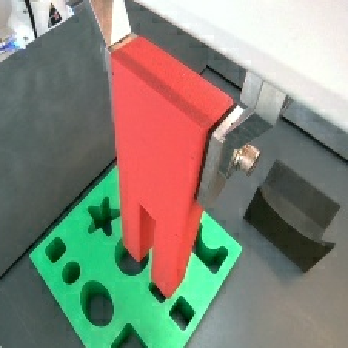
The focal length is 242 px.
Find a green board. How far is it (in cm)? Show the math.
Position in the image: (139, 293)
Endpoints: (48, 234), (196, 325)
Span in pixels = √((196 − 48)² + (325 − 234)²) = 174 px
Actual span ≈ 23.9 cm
Depth = focal length × actual span / span in pixels = 242 × 23.9 / 174 = 33.2 cm
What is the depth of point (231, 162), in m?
0.112
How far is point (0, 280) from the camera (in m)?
0.393
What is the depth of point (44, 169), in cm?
41.9
